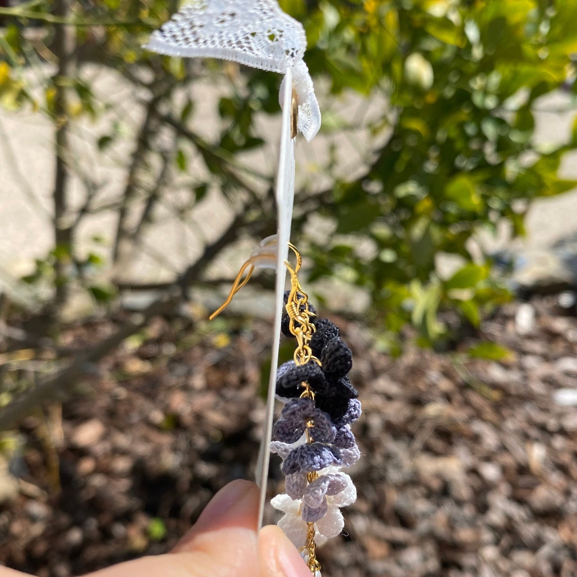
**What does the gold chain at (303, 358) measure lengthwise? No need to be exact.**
57 millimeters.

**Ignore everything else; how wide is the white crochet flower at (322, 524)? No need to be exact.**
15 millimeters.

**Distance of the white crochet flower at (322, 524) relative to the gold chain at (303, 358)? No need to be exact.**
34 millimeters.

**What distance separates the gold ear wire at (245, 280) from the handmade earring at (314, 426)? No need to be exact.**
29 millimeters.

